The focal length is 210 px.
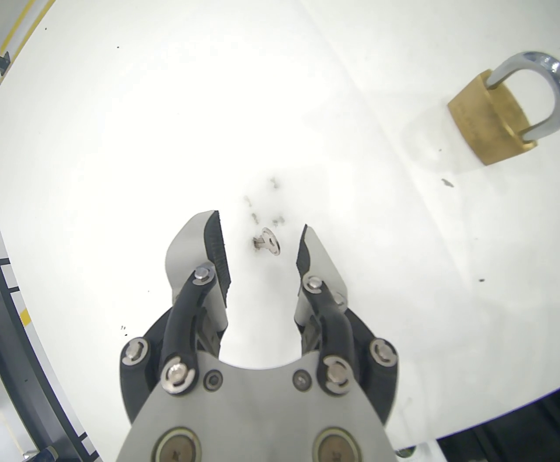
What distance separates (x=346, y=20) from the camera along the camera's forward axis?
131mm

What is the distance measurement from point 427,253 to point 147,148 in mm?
227

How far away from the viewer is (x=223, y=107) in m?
0.158

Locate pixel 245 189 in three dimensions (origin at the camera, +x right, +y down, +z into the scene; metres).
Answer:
(-0.014, -0.033, 0.157)

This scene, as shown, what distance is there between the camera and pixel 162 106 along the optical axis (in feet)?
0.563

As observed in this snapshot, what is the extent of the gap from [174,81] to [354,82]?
0.460ft

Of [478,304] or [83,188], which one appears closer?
[478,304]

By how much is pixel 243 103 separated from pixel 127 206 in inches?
5.32

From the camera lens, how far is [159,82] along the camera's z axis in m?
0.171

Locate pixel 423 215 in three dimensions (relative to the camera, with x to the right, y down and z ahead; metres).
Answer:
(0.100, -0.012, 0.128)

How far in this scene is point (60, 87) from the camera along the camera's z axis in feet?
0.679

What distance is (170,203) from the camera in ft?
0.572

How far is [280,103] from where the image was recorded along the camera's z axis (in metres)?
0.146

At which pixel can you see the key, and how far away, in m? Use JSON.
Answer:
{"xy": [267, 240], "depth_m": 0.151}

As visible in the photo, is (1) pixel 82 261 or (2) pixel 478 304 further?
(1) pixel 82 261

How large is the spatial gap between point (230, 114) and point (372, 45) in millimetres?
106

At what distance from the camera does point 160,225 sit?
0.178m
